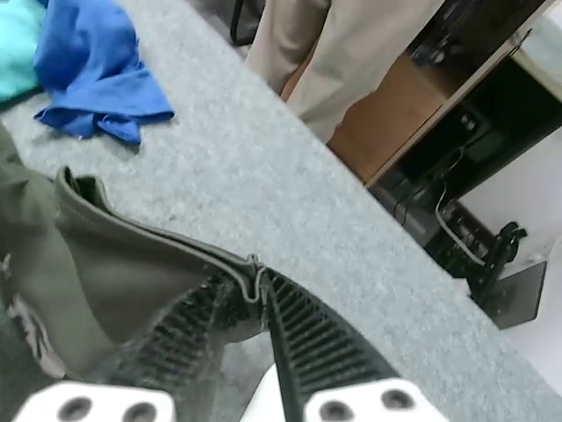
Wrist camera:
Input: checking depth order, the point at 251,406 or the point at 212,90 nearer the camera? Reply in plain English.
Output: That's the point at 251,406.
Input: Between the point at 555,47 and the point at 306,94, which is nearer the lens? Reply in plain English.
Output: the point at 306,94
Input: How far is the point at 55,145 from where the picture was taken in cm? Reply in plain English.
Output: 41.8 cm, roughly.
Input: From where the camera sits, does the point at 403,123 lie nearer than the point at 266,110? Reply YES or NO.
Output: NO.
